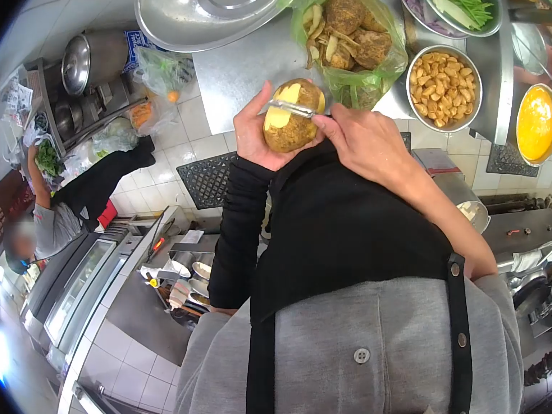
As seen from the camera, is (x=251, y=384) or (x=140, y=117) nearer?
(x=251, y=384)

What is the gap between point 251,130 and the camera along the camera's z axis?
0.291 meters

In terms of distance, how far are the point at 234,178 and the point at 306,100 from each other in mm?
153

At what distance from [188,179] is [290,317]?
1.814 meters

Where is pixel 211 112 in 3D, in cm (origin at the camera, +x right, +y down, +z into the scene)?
(-15.7, -22.4, 47.8)

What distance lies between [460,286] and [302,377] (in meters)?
0.182

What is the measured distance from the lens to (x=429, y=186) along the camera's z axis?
0.816 feet

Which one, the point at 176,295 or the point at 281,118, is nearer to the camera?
the point at 281,118

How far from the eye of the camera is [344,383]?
0.389ft

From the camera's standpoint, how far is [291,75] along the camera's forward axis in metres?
0.391

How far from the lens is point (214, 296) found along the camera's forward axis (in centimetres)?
36.0

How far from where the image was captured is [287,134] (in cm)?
28.2

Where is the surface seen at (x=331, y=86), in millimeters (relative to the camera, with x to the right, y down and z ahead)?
(96, -221, 350)

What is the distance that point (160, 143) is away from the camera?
1.605 metres

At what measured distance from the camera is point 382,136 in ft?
0.801

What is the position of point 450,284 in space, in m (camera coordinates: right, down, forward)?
(0.175, 0.079, 0.163)

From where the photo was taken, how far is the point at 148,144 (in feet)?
5.342

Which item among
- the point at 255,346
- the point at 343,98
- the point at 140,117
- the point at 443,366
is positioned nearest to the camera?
the point at 443,366

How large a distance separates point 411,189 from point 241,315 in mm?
266

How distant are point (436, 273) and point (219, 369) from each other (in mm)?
238

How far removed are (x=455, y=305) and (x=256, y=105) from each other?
0.339 meters

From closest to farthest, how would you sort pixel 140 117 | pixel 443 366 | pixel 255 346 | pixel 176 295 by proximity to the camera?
pixel 443 366, pixel 255 346, pixel 176 295, pixel 140 117

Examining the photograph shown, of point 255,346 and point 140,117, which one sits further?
point 140,117
